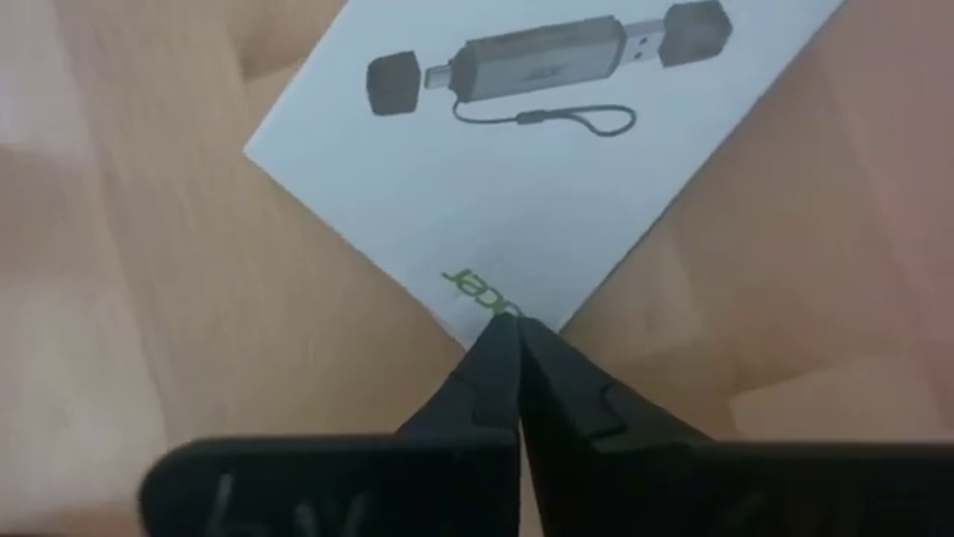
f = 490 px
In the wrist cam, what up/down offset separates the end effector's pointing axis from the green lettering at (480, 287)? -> 1.4cm up
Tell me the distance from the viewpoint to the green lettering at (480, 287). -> about 10.6cm
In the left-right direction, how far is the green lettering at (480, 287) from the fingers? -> 0.9cm to the left
